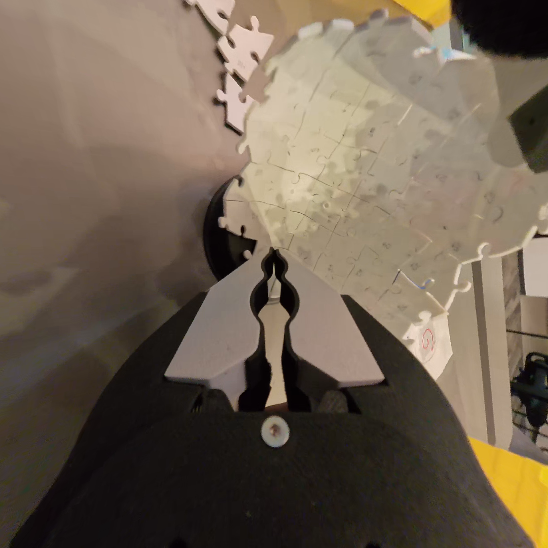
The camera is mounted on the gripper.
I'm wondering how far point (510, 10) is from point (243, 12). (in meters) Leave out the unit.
0.175
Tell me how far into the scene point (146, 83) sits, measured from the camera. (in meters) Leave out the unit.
0.117
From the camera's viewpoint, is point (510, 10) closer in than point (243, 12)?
Yes
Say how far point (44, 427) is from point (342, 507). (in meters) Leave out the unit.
0.129
